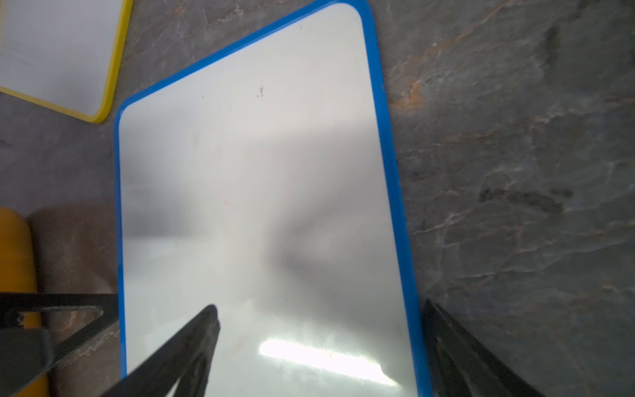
- From the camera, how far is the spot at (155, 231) (cm)? Just the number.
= 15.8
- From the camera, how far is the spot at (432, 160) (cm)? Just the number.
= 9.8
- From the camera, how far is the spot at (331, 28) (cm)? Just the number.
= 11.7
- From the camera, how far is the spot at (519, 250) (cm)? Just the number.
= 8.5
- From the camera, how far is the spot at (458, 185) (cm)? Just the number.
= 9.4
